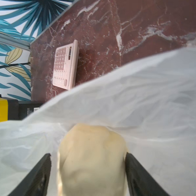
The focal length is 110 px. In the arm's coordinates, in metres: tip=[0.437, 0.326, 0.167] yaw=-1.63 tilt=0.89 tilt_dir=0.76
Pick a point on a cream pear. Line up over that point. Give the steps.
Cream pear: at (92, 163)
Where the gripper would land: (87, 159)
Gap right in the image ≈ 0.010 m
Gap up in the image ≈ 0.002 m
Image right, in the arm's axes = (cos(yaw), sin(yaw)) = (cos(-1.63), sin(-1.63)) = (-0.059, -0.998)
Image up, in the arm's axes = (-sin(yaw), cos(yaw)) = (0.998, -0.059)
Move = gap right · image right + gap up · image up = 0.010 · (-0.059, -0.998) + 0.002 · (0.998, -0.059) = (0.001, -0.010) m
New position = tip + move = (0.437, 0.326) + (0.001, -0.010) = (0.438, 0.316) m
Distance to move = √(0.001² + (-0.010)²) = 0.010 m
Lined up to begin with (within 0.02 m)? 0.010 < 0.02, so yes
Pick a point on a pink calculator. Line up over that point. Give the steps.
Pink calculator: at (66, 64)
Where the gripper would land: (87, 159)
Gap right in the image ≈ -0.186 m
Gap up in the image ≈ 0.157 m
Image right, in the arm's axes = (cos(yaw), sin(yaw)) = (cos(-1.63), sin(-1.63)) = (-0.059, -0.998)
Image up, in the arm's axes = (-sin(yaw), cos(yaw)) = (0.998, -0.059)
Move = gap right · image right + gap up · image up = -0.186 · (-0.059, -0.998) + 0.157 · (0.998, -0.059) = (0.168, 0.176) m
New position = tip + move = (0.437, 0.326) + (0.168, 0.176) = (0.605, 0.502) m
Distance to move = √(0.168² + 0.176²) = 0.243 m
Lined up to begin with (within 0.02 m)? 0.243 ≥ 0.02, so no
